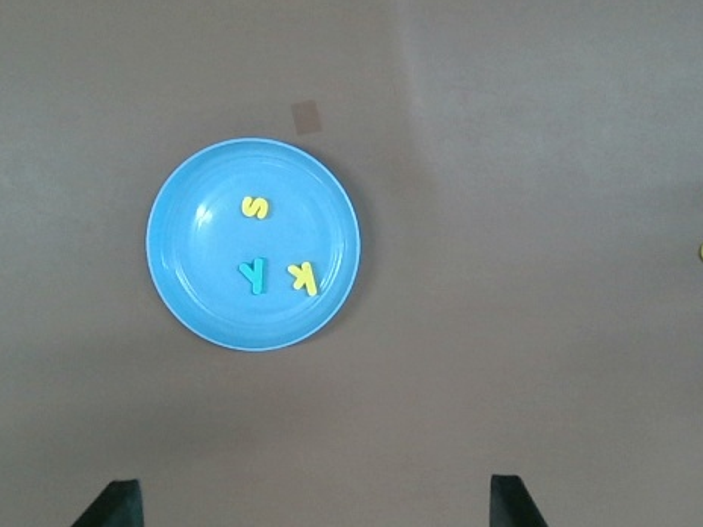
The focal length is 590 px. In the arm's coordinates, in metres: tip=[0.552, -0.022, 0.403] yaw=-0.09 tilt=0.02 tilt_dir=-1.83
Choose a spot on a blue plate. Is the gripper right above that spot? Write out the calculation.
Blue plate: pixel (221, 246)
Spot straight below the gripper: (347, 290)
Error right in the image ≈ -0.119 m
Error up in the image ≈ 0.042 m
Image right, in the arm's axes = (cos(yaw), sin(yaw)) = (cos(-0.09), sin(-0.09)) = (0.996, -0.090)
Image up, in the arm's axes = (-sin(yaw), cos(yaw)) = (0.090, 0.996)
Move = error right · image right + error up · image up = -0.119 · (0.996, -0.090) + 0.042 · (0.090, 0.996) = (-0.115, 0.053) m
New position = tip + move = (0.552, -0.022) + (-0.115, 0.053) = (0.437, 0.031) m
Length of the move = √((-0.115)² + 0.053²) = 0.127 m
Lined up (within 0.02 m)? 0.127 ≥ 0.02, so no
